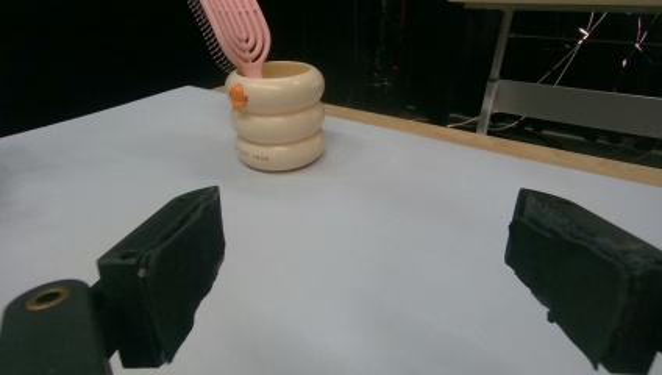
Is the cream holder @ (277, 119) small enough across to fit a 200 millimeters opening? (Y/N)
Y
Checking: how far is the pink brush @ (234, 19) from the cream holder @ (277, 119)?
Estimated: 110 millimeters.
